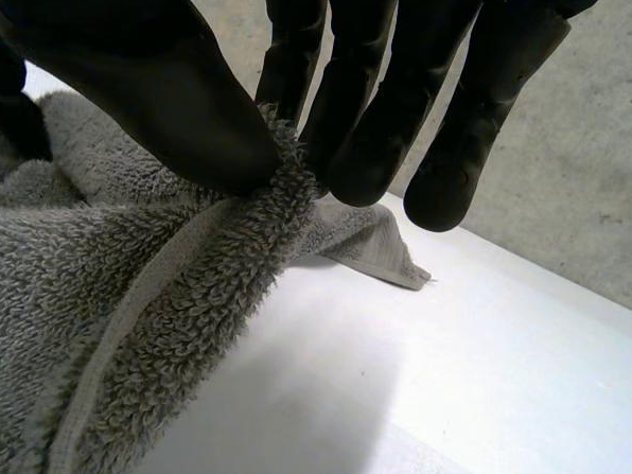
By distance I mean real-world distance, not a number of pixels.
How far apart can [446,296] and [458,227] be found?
346mm

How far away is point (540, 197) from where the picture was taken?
65.2 cm

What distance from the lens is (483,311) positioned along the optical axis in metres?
0.382

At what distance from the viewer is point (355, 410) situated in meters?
0.201

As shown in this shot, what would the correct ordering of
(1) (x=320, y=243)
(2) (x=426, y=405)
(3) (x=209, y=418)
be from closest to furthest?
(3) (x=209, y=418)
(2) (x=426, y=405)
(1) (x=320, y=243)

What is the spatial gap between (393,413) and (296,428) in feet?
0.188

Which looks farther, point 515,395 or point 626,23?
point 626,23

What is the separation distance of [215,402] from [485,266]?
438mm

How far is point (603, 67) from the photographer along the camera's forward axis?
0.586 meters

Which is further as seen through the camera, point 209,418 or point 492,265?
point 492,265

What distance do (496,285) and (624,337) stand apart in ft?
0.529

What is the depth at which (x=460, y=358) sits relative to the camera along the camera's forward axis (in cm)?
28.6

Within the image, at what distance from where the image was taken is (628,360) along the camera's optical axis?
1.377 ft

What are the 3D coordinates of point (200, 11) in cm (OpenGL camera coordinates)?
(-22.5, 44.1, -79.8)

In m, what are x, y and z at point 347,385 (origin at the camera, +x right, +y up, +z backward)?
(0.016, -0.076, -0.216)

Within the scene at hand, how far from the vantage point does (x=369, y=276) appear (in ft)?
1.158

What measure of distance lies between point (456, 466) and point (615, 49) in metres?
0.631

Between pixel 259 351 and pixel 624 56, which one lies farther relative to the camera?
pixel 624 56

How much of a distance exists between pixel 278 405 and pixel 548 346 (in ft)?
0.932

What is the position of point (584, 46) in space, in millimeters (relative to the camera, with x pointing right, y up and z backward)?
(377, 268, -589)

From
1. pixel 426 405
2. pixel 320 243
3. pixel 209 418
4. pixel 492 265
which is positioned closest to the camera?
pixel 209 418

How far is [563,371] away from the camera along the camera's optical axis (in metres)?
0.331

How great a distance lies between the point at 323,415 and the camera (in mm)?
191
